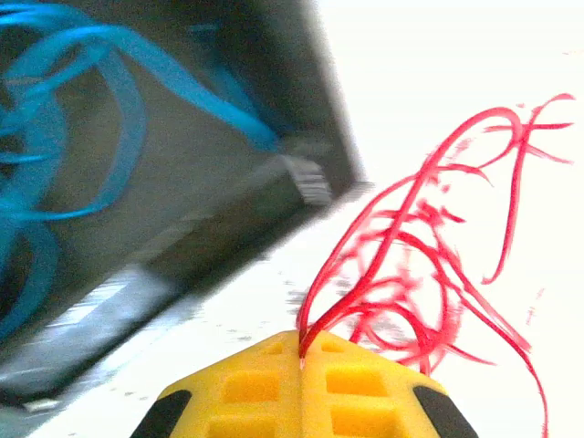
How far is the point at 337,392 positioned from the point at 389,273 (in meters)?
0.065

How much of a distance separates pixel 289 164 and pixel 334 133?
0.013 m

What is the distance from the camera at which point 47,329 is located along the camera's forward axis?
0.270ft

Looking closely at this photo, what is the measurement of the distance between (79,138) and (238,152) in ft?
0.189

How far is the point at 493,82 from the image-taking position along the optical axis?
141 mm

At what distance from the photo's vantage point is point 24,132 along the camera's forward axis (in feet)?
0.415

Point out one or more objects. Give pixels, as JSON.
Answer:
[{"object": "black bin", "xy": [229, 182]}]

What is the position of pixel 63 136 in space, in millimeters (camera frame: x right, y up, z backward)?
(-84, 30, -127)

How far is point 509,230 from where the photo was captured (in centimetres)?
13.4

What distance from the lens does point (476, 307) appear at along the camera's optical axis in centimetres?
13.0

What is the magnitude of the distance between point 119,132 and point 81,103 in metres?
0.018

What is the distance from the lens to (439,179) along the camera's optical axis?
0.443 feet

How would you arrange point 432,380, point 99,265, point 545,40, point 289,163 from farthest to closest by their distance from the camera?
point 545,40 → point 99,265 → point 289,163 → point 432,380

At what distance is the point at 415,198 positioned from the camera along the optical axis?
5.26 inches

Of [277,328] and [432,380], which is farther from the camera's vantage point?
[277,328]

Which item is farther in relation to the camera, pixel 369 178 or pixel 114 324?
pixel 369 178

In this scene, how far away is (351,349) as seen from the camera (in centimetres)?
8.0

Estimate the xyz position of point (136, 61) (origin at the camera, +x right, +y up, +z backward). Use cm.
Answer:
(-5.9, 5.9, -13.2)
